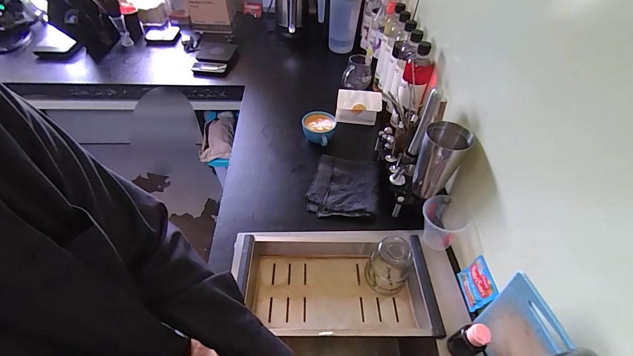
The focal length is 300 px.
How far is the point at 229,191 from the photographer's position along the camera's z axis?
2.396 feet

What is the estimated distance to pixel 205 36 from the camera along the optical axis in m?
1.249

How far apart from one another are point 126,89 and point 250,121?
0.489 m

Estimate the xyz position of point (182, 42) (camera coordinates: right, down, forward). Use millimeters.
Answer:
(-533, -539, 1178)

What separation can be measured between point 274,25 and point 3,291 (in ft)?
4.431

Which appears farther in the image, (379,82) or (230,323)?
(379,82)

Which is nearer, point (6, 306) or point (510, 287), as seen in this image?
point (6, 306)

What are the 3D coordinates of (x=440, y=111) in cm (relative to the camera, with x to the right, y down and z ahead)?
(26.1, -14.0, 62.0)

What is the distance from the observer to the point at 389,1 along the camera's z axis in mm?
958

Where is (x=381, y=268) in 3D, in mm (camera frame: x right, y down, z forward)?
(129, 178, 581)

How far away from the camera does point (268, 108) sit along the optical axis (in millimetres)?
975

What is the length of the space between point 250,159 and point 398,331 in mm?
539

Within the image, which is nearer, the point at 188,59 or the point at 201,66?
the point at 201,66

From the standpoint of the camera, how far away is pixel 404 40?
817 millimetres

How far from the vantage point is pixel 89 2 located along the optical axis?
106.7cm

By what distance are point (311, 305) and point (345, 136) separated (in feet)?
1.658

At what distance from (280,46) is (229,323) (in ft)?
3.819

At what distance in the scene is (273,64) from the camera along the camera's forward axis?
1282 millimetres

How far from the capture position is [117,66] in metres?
1.106

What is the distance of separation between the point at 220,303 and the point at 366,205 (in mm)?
400

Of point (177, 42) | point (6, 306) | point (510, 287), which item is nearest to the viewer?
point (6, 306)

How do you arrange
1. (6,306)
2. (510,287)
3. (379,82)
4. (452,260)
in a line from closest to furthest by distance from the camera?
(6,306) < (510,287) < (452,260) < (379,82)

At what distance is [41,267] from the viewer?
0.200m
